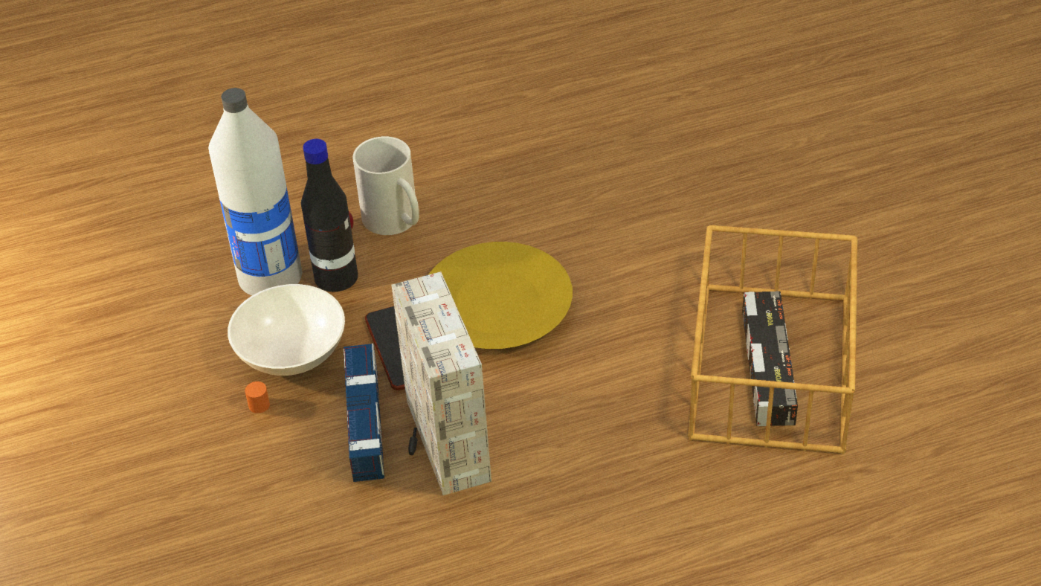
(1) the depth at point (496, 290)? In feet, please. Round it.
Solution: 7
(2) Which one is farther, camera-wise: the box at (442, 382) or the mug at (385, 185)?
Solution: mug
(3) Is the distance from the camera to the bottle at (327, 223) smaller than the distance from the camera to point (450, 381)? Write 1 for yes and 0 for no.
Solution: 0
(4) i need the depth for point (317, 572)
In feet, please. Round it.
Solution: 6
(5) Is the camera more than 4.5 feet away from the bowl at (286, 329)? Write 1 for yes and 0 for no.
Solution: 1
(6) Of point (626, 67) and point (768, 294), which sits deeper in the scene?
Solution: point (626, 67)
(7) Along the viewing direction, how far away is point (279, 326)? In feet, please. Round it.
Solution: 7
